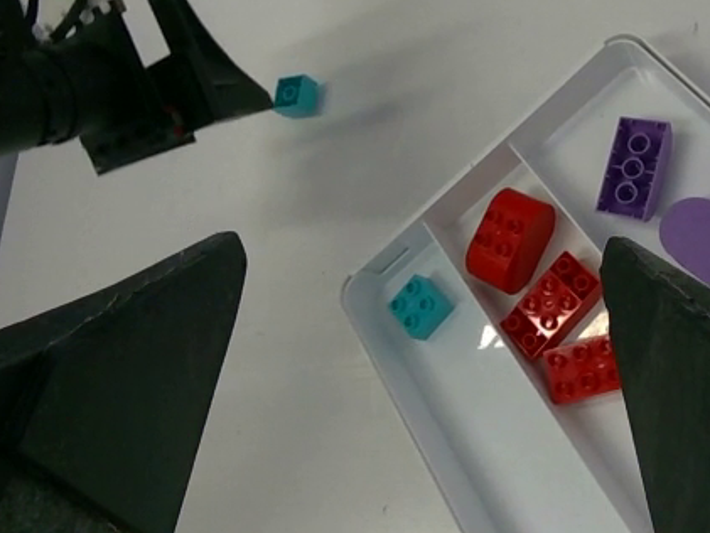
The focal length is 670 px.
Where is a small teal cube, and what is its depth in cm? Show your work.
Location: (420, 307)
Edges: (402, 290), (437, 325)
Apparent size = √((437 − 402)² + (325 − 290)²) = 49 px
Actual size ≈ 3.5 cm
Depth = focal length × actual size ÷ apparent size = 670 × 3.5 ÷ 49 = 47.9 cm
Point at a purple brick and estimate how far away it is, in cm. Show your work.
Location: (638, 164)
Edges: (624, 214), (648, 121)
Apparent size = √((648 − 624)² + (214 − 121)²) = 96 px
Actual size ≈ 6.0 cm
Depth = focal length × actual size ÷ apparent size = 670 × 6.0 ÷ 96 = 41.9 cm
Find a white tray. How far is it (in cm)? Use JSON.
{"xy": [537, 476], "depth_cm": 39.6}
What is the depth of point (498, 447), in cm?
41.2
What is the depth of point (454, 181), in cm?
44.6
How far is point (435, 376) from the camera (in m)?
0.447
